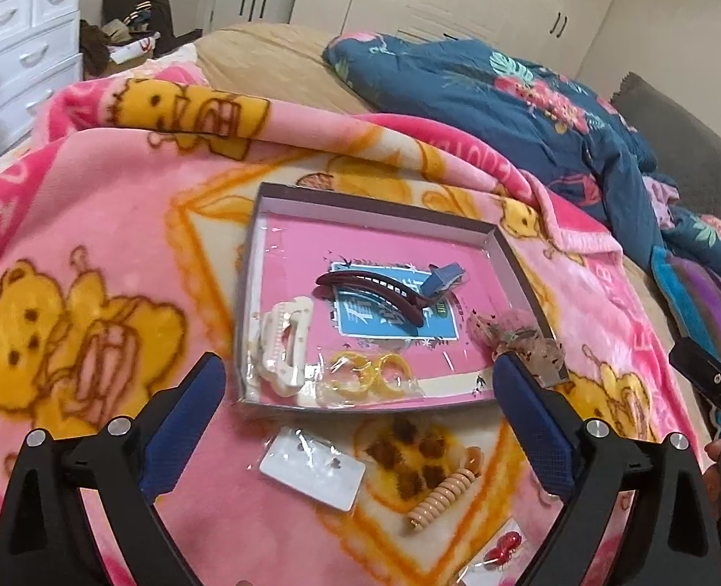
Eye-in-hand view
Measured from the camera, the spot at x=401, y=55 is 0.626 metres away.
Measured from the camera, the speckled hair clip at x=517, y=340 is 0.293 metres away.
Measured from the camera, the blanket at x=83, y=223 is 0.251 metres away.
